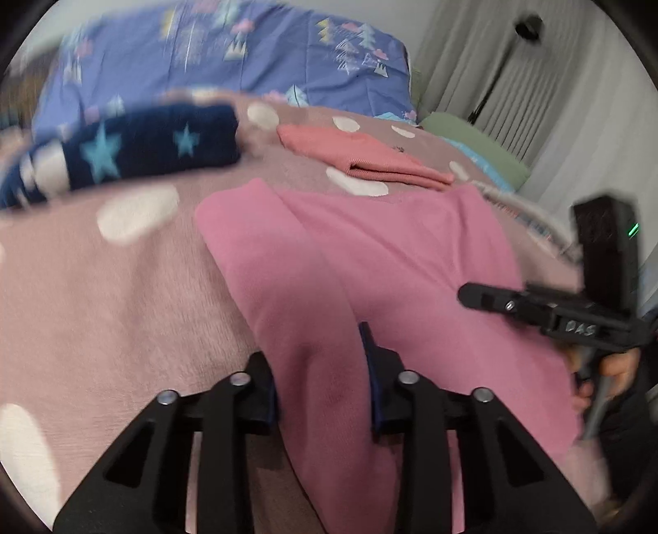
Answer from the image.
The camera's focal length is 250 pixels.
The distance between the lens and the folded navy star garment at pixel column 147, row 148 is 17.9 centimeters.
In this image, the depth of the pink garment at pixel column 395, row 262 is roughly 16.2 centimeters.
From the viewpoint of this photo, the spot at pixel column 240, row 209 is 13.7 centimeters away.
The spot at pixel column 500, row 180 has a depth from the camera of 68.5 centimeters.
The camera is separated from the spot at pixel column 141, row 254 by 12.5 centimeters.
